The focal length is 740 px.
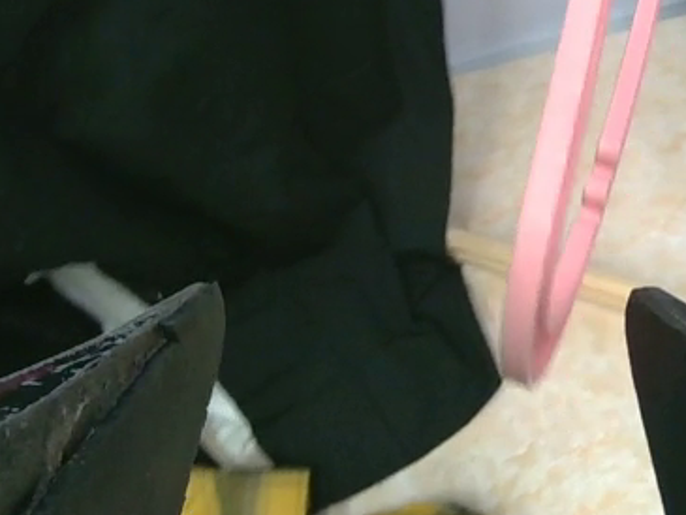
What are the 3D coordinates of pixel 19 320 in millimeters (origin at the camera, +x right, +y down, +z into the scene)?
(-176, 33, 435)

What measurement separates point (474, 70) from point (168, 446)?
2.299 ft

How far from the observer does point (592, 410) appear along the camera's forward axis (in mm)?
551

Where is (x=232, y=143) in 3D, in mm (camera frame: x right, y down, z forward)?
(-68, -72, 468)

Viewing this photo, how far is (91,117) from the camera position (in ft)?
1.346

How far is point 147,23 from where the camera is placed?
1.312ft

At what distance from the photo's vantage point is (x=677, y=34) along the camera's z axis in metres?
0.706

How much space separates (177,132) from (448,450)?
0.312 metres

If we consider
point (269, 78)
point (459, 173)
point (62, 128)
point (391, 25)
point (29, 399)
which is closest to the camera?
point (29, 399)

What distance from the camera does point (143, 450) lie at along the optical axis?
0.375 ft

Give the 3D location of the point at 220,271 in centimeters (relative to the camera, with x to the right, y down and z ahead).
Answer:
(-8.9, 0.9, 57.1)

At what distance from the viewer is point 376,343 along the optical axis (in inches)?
23.58

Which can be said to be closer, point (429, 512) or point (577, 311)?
point (429, 512)

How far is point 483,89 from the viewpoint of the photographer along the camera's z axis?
74.6 centimetres

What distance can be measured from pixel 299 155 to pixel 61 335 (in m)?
0.190

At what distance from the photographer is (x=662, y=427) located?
0.123 m

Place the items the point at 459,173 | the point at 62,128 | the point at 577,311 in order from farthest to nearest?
the point at 459,173, the point at 577,311, the point at 62,128

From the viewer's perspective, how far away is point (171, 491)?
127 millimetres

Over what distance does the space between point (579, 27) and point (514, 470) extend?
46.2cm

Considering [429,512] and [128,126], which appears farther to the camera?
[429,512]

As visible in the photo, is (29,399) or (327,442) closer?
(29,399)

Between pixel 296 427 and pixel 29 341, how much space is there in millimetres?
223

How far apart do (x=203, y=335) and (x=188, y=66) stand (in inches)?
12.41
